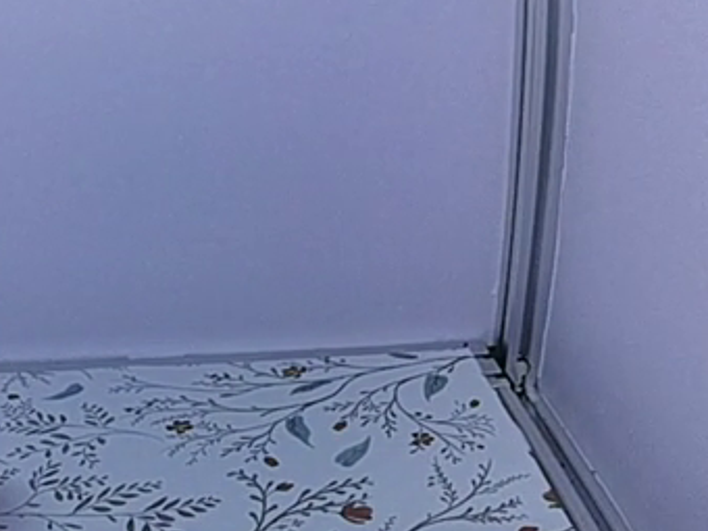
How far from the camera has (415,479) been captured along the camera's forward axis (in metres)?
0.36

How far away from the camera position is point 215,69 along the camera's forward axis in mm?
453

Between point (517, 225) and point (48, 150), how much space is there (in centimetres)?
33.3

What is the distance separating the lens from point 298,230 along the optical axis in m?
0.50

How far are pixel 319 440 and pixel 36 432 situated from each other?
17.3 cm

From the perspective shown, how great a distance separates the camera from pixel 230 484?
0.36m

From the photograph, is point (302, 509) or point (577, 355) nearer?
point (302, 509)

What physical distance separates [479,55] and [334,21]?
0.338 ft

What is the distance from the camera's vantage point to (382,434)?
1.324 feet

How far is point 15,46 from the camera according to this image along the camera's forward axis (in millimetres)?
424

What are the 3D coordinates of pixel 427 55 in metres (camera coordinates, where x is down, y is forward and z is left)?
(-0.143, 0.470, -0.051)

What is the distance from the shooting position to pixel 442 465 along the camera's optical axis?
14.80 inches

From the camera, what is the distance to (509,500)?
0.35 metres

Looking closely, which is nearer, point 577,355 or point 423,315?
point 577,355

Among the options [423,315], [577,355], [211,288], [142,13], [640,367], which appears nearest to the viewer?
[640,367]

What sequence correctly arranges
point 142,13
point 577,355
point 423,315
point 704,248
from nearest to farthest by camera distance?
point 704,248 < point 142,13 < point 577,355 < point 423,315

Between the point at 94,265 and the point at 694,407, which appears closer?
the point at 694,407

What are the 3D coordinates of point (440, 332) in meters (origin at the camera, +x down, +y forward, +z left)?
(0.051, 0.543, -0.067)

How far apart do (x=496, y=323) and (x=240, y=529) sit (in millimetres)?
287

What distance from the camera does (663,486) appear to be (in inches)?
13.67

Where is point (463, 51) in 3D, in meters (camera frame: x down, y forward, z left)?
(-0.148, 0.473, -0.076)

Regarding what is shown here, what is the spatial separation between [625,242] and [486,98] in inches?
5.92

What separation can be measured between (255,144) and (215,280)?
0.10 m
